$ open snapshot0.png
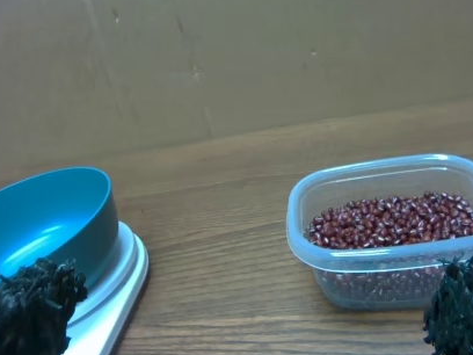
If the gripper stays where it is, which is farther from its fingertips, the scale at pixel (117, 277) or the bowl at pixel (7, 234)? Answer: the bowl
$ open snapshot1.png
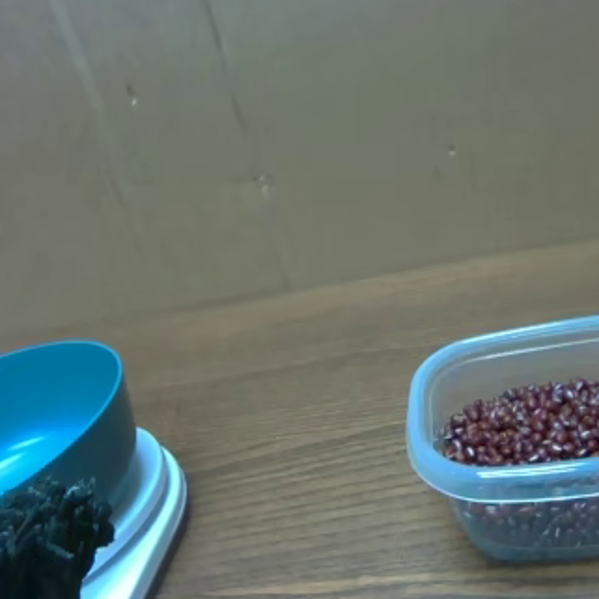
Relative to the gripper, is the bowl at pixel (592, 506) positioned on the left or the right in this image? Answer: right
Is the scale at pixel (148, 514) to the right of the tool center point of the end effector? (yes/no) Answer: no
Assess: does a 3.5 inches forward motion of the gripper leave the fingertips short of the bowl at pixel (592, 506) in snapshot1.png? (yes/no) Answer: yes
